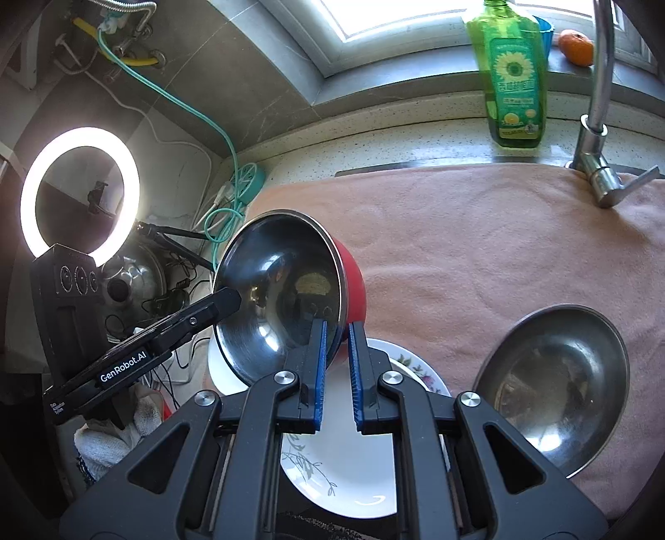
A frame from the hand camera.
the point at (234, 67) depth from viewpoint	34 cm
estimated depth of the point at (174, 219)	55 cm
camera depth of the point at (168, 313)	57 cm
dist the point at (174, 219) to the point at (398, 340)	59 cm
